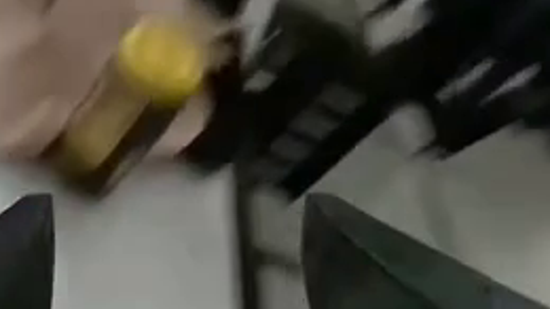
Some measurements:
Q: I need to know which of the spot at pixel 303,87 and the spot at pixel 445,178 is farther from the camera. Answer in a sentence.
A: Comparing the spot at pixel 445,178 and the spot at pixel 303,87, the more distant object is the spot at pixel 445,178.
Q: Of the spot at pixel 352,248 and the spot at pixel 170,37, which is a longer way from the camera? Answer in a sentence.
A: Between the spot at pixel 352,248 and the spot at pixel 170,37, the greater distance from the camera belongs to the spot at pixel 170,37.
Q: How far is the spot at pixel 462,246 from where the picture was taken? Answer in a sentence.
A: Seen from the camera, the spot at pixel 462,246 lies at a depth of 252.7 cm.
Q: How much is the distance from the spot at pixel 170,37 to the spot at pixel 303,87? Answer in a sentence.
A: The spot at pixel 170,37 and the spot at pixel 303,87 are 37.8 cm apart.
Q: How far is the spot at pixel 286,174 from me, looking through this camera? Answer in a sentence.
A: The estimated depth of the spot at pixel 286,174 from the camera is 83.9 cm.
